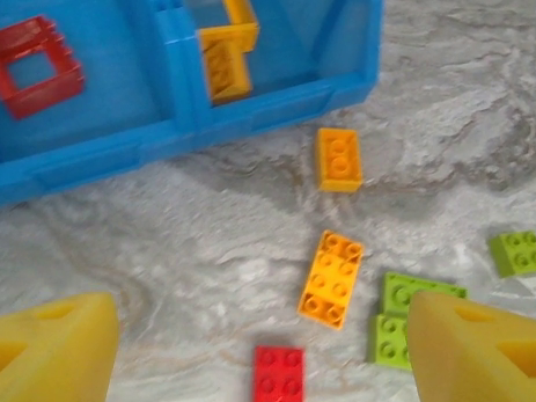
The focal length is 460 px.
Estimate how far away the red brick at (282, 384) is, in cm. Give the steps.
Real span ~ 3.2 cm
Endpoints: (252, 384), (303, 385)
Span in the image = sqrt((303 - 252)**2 + (385 - 384)**2) = 51 px
Distance from the camera = focal length * real span / span in the image = 460 * 3.2 / 51 = 28.9 cm
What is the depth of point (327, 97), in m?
0.360
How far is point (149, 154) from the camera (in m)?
0.325
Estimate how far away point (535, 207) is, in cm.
39.5
